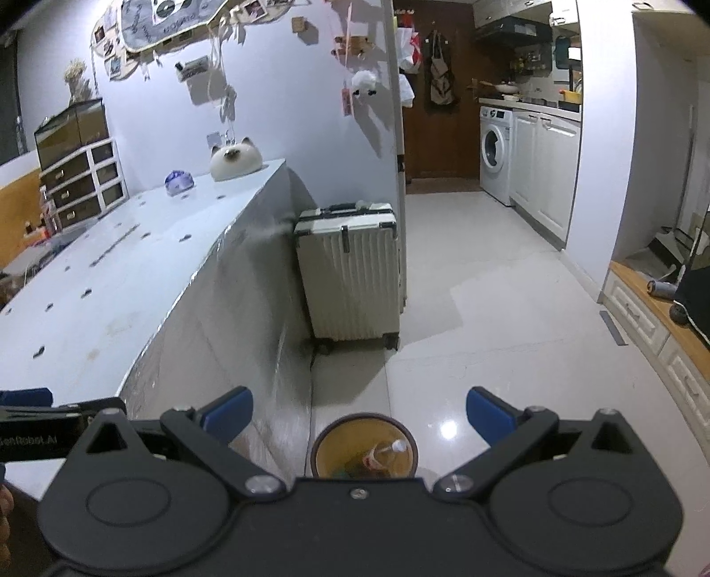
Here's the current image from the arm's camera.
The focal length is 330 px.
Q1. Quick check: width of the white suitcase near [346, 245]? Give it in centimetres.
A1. 33.9 cm

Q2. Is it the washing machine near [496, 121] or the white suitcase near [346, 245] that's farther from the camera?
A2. The washing machine

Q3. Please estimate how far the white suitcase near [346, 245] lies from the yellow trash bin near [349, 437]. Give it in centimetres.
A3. 60.0 cm

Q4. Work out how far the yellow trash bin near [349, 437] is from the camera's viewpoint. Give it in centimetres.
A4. 82.1 cm

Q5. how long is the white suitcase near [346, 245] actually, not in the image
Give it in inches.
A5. 20.5 in

